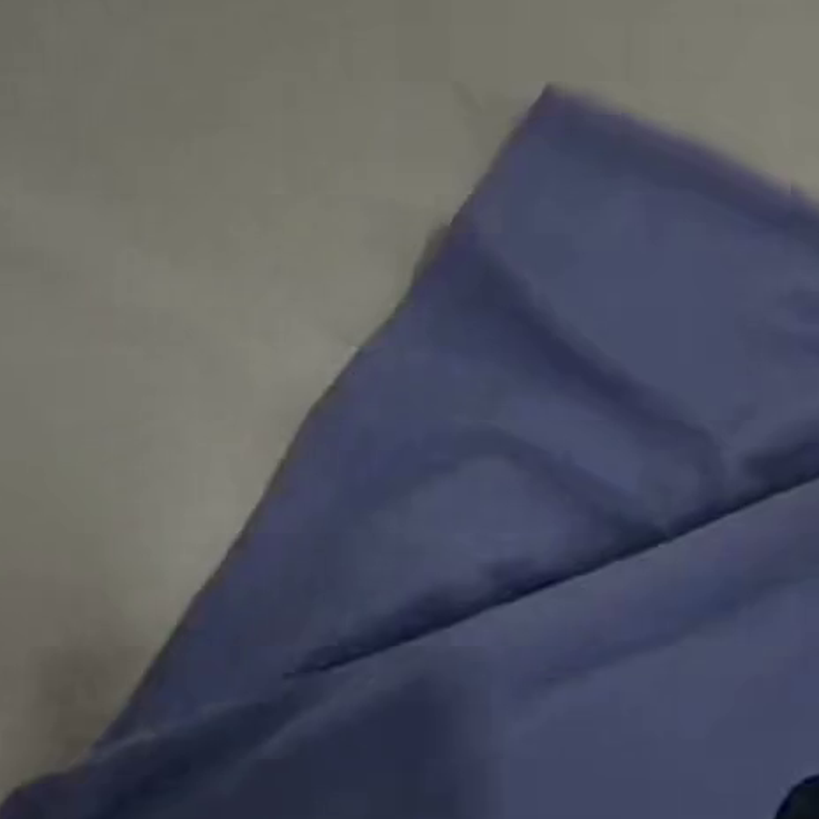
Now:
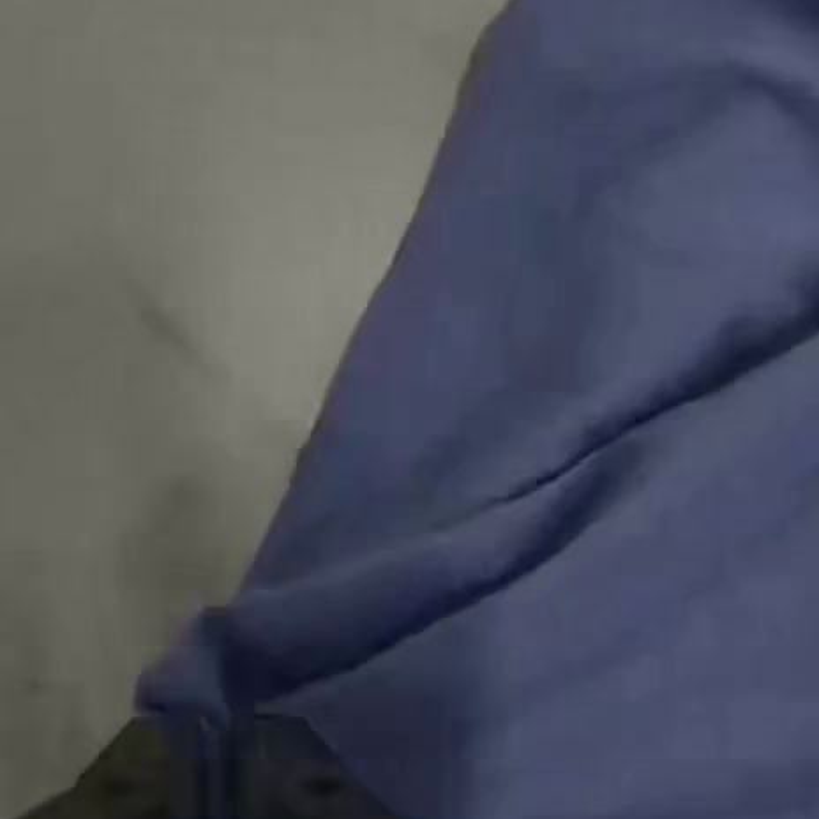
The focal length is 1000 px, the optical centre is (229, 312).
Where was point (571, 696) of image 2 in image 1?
[298, 816]
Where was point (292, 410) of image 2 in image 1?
[145, 636]
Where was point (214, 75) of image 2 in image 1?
[125, 427]
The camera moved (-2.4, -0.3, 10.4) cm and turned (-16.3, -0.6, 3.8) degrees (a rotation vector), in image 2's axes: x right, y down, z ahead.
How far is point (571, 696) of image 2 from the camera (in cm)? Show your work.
Match in image 1: (298, 816)
Lens distortion: too large to triangulate
Depth ≈ 12.7 cm
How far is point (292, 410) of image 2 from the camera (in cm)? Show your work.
Match in image 1: (145, 636)
Lens distortion: too large to triangulate
Depth ≈ 14.5 cm
